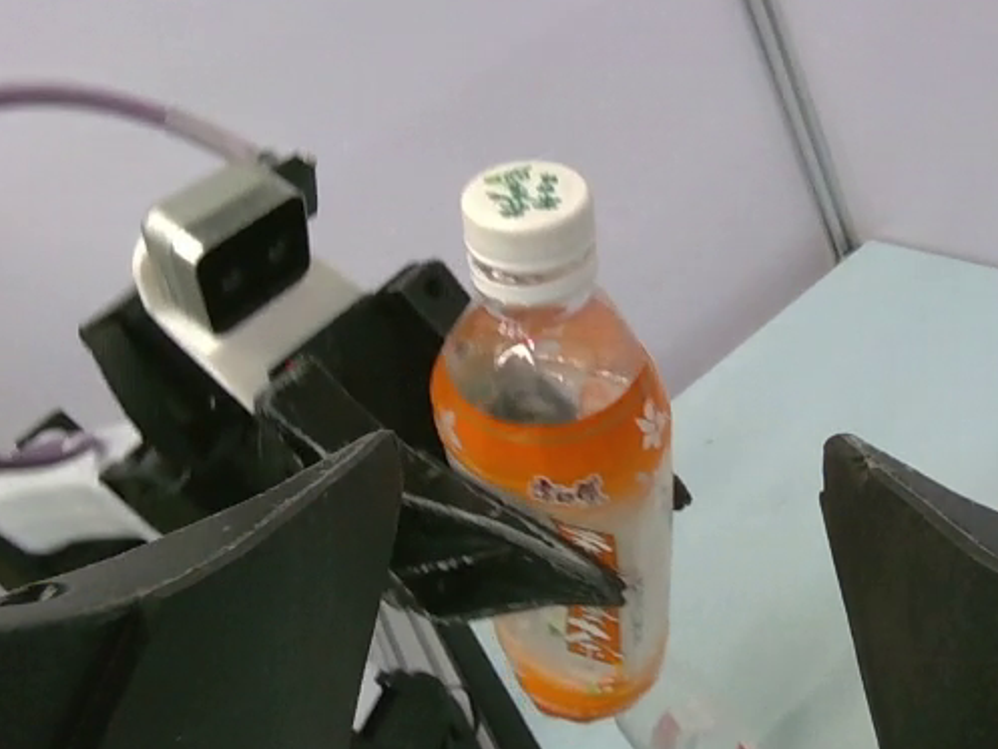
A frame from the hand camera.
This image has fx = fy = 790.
Query: The cap at pixel (x=529, y=209) stays still: does the gripper need to go right to line up with it? Yes or no?
Result: No
Query: Which side of the tall orange bottle at pixel (x=551, y=404) are the jaws on in the picture, left or right?
Result: Right
